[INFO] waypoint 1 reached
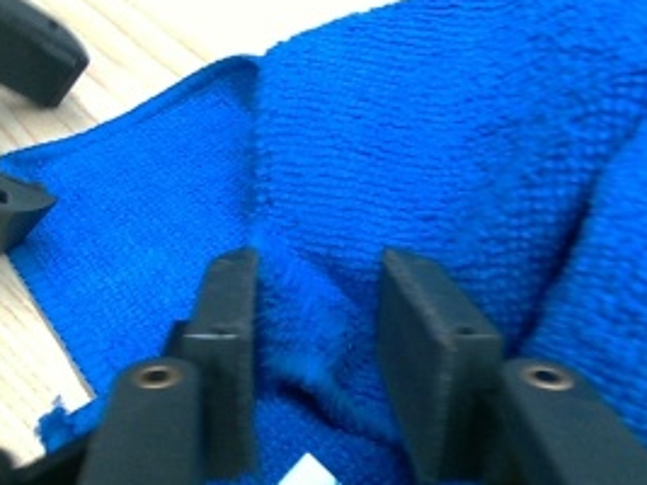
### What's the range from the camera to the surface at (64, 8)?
~17.2cm

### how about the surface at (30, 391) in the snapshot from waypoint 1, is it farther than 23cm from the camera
no

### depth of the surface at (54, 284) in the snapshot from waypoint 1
~11.5cm

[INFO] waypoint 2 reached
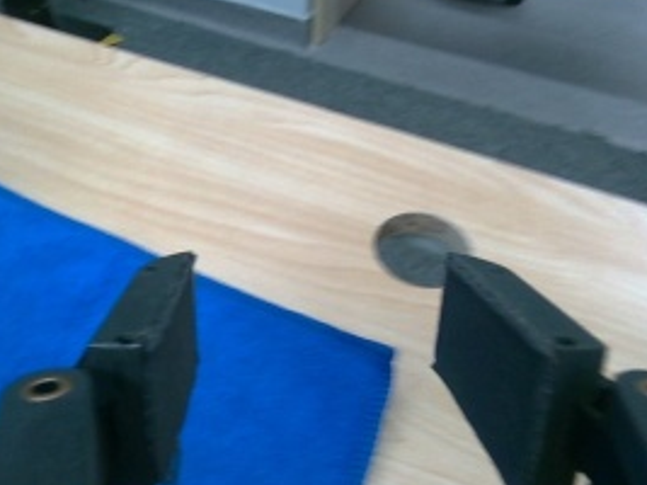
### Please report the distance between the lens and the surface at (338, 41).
~149.9cm

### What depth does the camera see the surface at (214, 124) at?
~33.1cm

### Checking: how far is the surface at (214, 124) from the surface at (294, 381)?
~18.2cm

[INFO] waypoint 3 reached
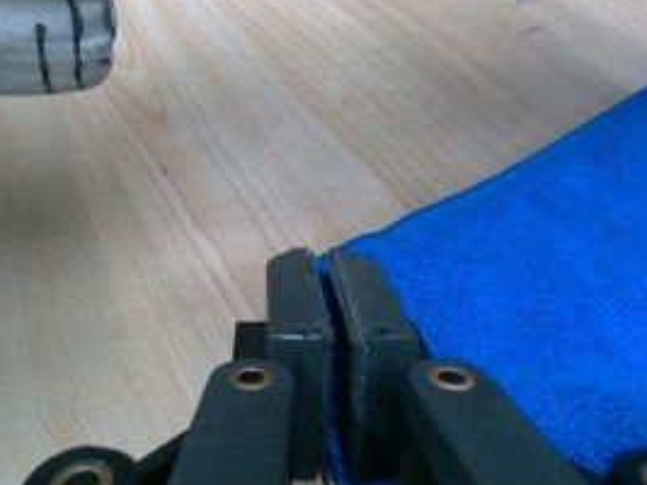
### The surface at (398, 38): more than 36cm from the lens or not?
no

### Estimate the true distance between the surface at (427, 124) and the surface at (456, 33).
~6.6cm

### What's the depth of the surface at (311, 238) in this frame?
~18.0cm

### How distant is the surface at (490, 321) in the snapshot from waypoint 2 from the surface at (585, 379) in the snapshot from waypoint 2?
~1.6cm

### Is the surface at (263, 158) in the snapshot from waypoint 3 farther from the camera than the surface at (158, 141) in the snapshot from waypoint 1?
yes

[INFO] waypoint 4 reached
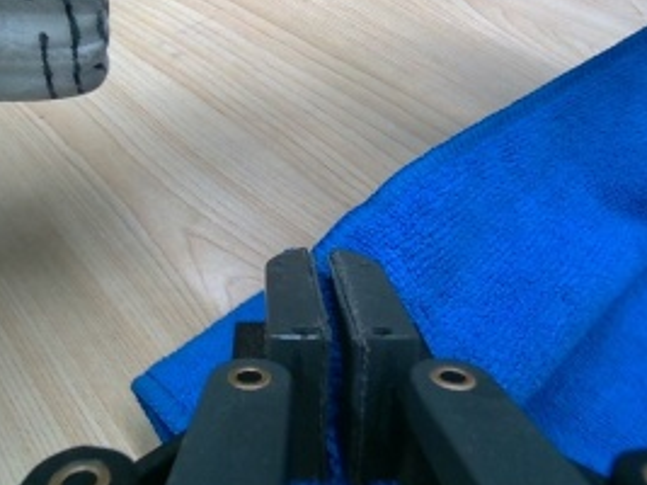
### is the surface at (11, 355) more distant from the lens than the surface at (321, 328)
yes

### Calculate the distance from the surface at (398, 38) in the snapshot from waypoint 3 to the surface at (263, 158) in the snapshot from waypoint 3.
~9.7cm

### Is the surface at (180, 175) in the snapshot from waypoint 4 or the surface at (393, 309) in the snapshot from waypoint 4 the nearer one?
the surface at (393, 309) in the snapshot from waypoint 4

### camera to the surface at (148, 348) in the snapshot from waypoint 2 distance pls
~6.7cm

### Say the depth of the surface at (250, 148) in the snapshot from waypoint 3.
~20.3cm

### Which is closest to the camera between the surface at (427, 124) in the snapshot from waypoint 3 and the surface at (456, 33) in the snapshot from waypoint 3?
the surface at (427, 124) in the snapshot from waypoint 3

